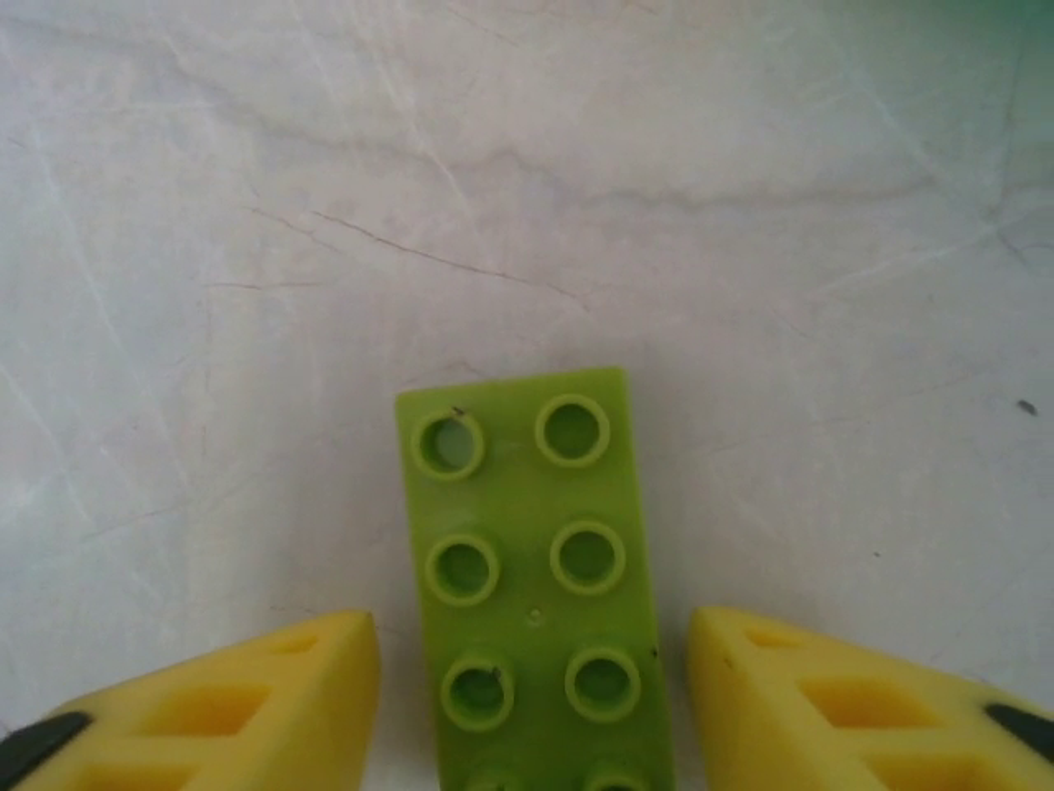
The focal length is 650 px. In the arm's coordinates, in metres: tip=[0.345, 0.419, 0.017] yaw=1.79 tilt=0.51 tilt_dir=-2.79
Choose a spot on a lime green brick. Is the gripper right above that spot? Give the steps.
Lime green brick: at (517, 465)
Going straight down, the gripper lands at: (529, 642)
Offset right in the picture ≈ 0.000 m
Offset up in the picture ≈ 0.026 m
Picture right, in the arm's axes = (cos(yaw), sin(yaw)) = (cos(1.79), sin(1.79)) = (-0.217, 0.976)
Picture up, in the arm's axes = (-sin(yaw), cos(yaw)) = (-0.976, -0.217)
Move = offset right · picture right + offset up · picture up = 0.000 · (-0.217, 0.976) + 0.026 · (-0.976, -0.217) = (-0.025, -0.006) m
Target = tip + move = (0.345, 0.419) + (-0.025, -0.006) = (0.320, 0.413) m
Distance to move = √((-0.025)² + (-0.006)²) = 0.026 m
Lined up (within 0.02 m)? 0.026 ≥ 0.02, so no
